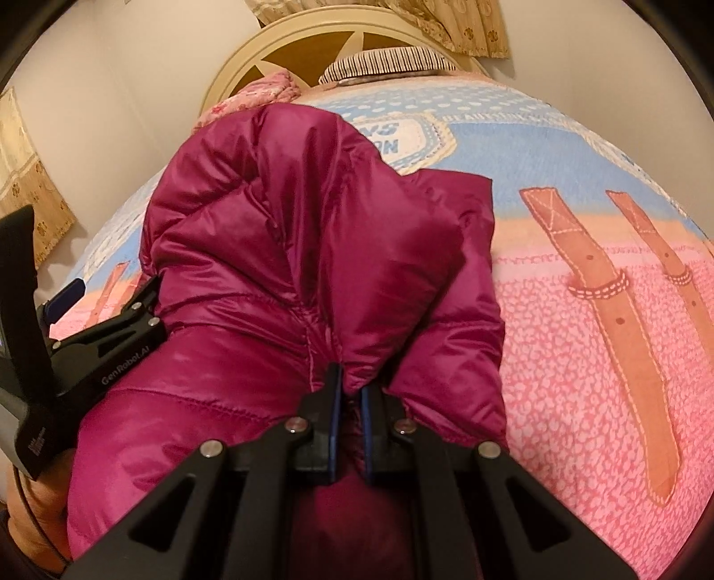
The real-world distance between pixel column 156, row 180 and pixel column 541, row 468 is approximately 123.4 cm.
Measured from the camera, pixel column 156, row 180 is 79.4 cm away.
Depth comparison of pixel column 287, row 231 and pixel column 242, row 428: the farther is pixel column 287, row 231.
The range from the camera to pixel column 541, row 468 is 8.2 cm.
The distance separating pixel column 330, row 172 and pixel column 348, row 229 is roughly 3.1 cm.
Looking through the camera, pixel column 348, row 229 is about 10.4 cm away.
